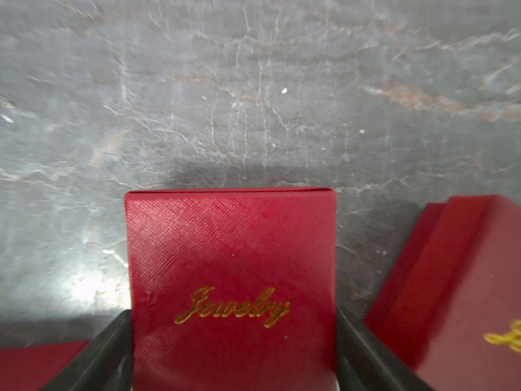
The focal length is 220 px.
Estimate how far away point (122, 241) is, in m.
0.117
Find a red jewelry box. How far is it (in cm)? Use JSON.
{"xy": [232, 253], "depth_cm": 8.4}
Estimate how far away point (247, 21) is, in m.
0.119
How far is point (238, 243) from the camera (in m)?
0.085
